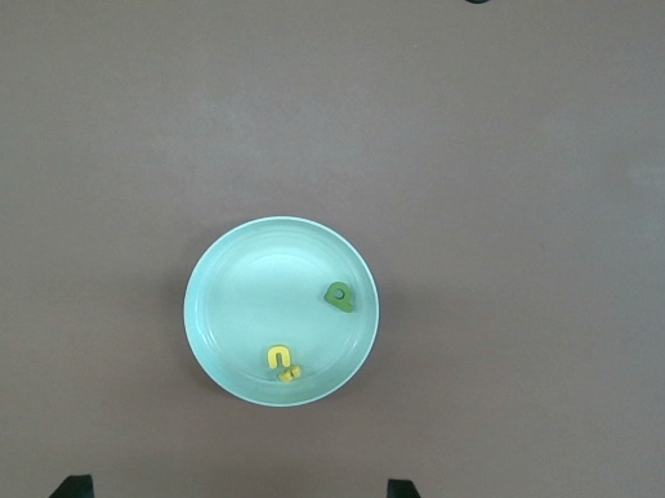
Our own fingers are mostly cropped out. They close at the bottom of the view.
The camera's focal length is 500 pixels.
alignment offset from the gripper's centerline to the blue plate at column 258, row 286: Left by 0.6 cm, up by 4.3 cm.
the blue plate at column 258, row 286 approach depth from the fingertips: 36.5 cm.
